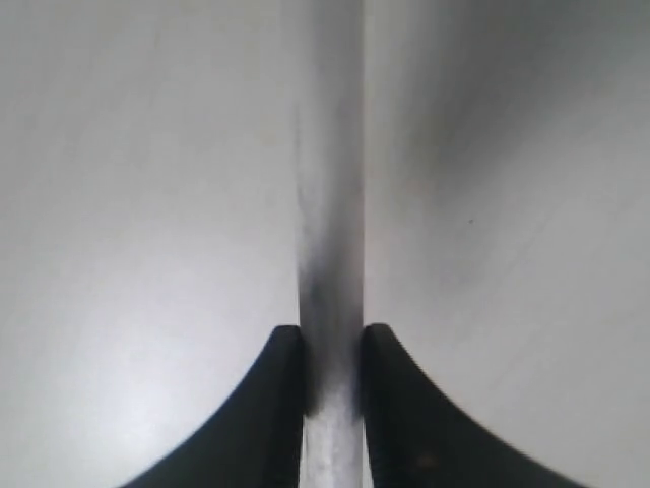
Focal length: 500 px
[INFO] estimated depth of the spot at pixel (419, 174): 13.9 centimeters
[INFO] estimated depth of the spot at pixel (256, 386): 8.9 centimeters
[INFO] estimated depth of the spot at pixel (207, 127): 14.0 centimeters
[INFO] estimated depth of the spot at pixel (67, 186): 15.4 centimeters
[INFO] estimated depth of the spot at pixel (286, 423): 8.4 centimeters
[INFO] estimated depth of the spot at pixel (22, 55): 13.6 centimeters
